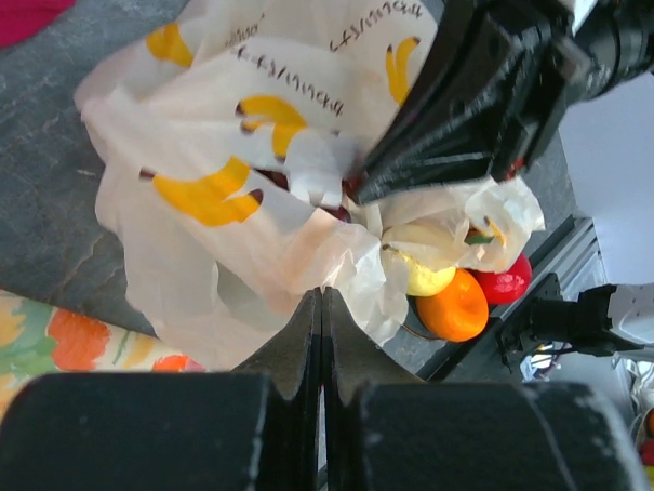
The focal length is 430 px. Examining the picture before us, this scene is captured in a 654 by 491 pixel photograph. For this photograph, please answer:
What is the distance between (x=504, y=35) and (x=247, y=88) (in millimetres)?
136

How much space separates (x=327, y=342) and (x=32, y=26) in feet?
1.015

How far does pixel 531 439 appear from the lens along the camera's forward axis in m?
0.031

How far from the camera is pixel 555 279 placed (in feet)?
2.327

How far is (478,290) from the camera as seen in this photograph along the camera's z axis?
471mm

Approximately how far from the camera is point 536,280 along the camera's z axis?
0.686m

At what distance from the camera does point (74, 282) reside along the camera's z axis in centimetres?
29.0

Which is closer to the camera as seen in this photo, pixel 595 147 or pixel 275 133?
pixel 275 133

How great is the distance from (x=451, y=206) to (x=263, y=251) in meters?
0.142

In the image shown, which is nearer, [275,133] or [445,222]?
[275,133]

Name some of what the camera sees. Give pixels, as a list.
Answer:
- film (346, 261)

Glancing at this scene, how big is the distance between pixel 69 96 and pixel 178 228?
167 millimetres

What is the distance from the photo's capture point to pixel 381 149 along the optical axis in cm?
24.0

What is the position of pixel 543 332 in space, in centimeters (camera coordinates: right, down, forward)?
(32.0, 12.9, 62.4)

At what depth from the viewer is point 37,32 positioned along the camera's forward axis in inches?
11.11

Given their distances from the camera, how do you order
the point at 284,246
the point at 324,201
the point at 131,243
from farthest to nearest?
the point at 324,201
the point at 131,243
the point at 284,246

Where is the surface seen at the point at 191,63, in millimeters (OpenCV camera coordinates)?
(-86, -115, 266)

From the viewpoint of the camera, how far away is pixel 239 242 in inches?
7.34
